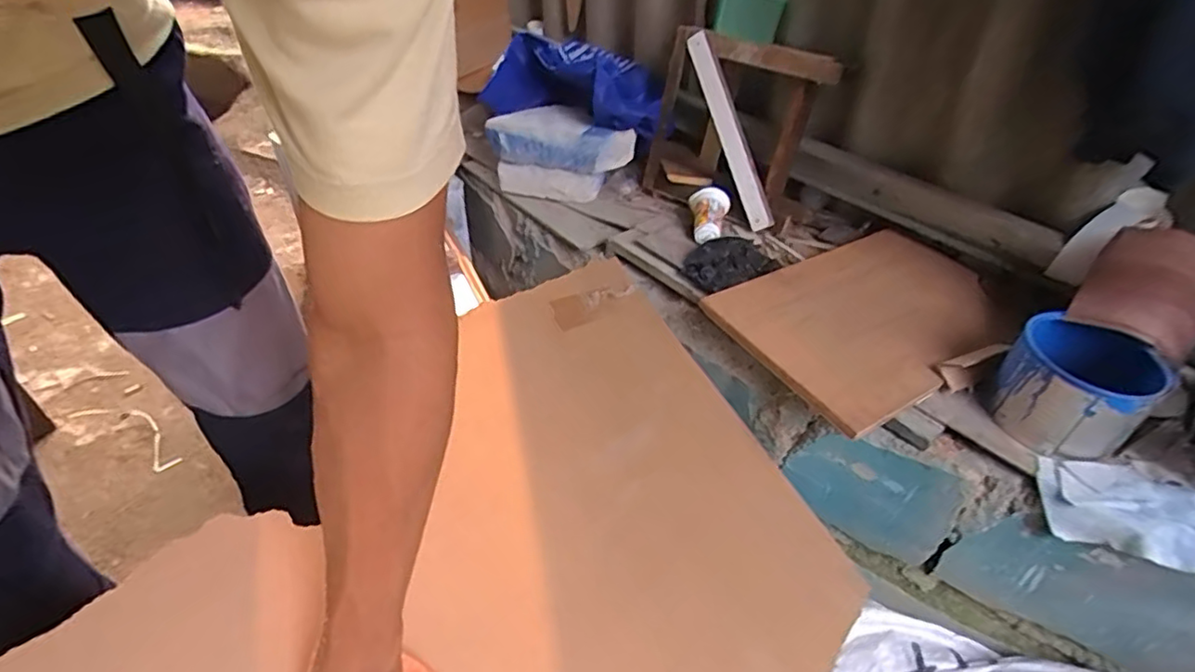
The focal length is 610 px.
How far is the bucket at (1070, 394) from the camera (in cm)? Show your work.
Edges: (1013, 342), (1142, 423)
Real size ≈ 19.1 cm
Apparent size = √((1142 − 1013)² + (423 − 342)²) = 152 px
Depth = focal length × real size ÷ apparent size = 610 × 19.1 ÷ 152 = 76.7 cm
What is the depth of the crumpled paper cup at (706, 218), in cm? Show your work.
Edges: (708, 186), (708, 241)
Real size ≈ 9.8 cm
Apparent size = 241 − 186 = 55 px
Depth = focal length × real size ÷ apparent size = 610 × 9.8 ÷ 55 = 108.7 cm
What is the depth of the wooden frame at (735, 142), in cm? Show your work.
Edges: (799, 49), (753, 232)
Real size ≈ 34.4 cm
Apparent size = √((799 − 753)² + (232 − 49)²) = 189 px
Depth = focal length × real size ÷ apparent size = 610 × 34.4 ÷ 189 = 111.0 cm
